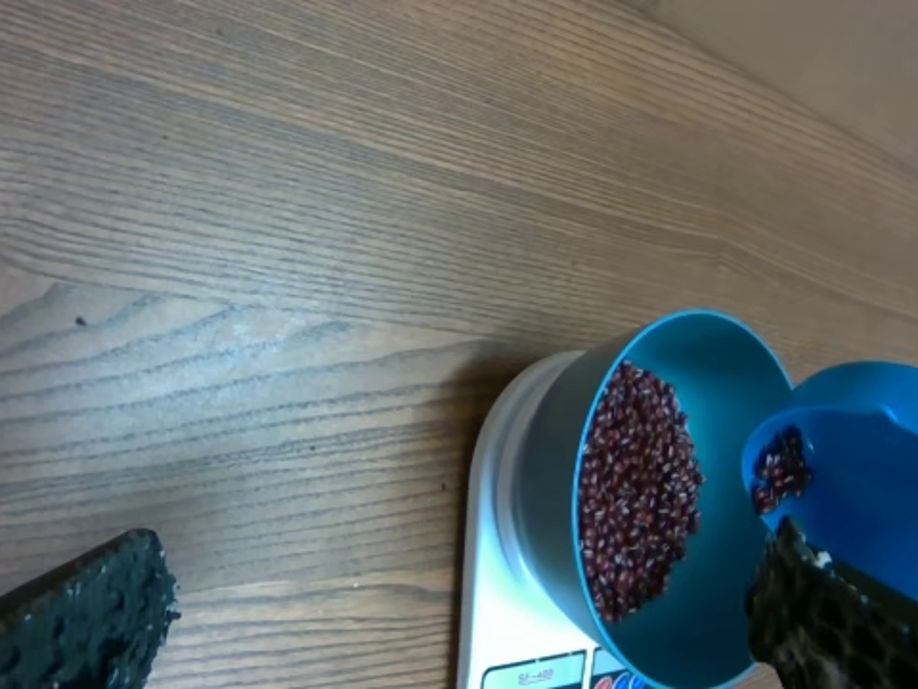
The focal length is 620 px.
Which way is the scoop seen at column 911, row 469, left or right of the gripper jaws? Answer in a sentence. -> To grasp the scoop seen at column 911, row 469, the jaws have to slide right.
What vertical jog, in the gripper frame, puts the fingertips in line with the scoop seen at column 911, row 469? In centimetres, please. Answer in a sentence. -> In the gripper frame, the vertical correction needed to align with the scoop seen at column 911, row 469 is 5.9 cm down.
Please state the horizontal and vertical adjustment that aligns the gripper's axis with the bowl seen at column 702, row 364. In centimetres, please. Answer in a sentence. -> To line the gripper up with the bowl seen at column 702, row 364 in its own frame, it should move 12.2 cm right and 8.2 cm down.
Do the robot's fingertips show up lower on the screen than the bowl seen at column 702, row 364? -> Yes.
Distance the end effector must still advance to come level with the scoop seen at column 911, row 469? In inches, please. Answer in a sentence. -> Depth-wise, along the approach, the scoop seen at column 911, row 469 lies in front of the fingers by 4.0 in.
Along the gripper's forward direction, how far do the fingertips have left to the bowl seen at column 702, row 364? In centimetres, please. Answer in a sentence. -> Projected onto the approach axis, the distance from the fingertips to the bowl seen at column 702, row 364 comes to 22.2 cm.
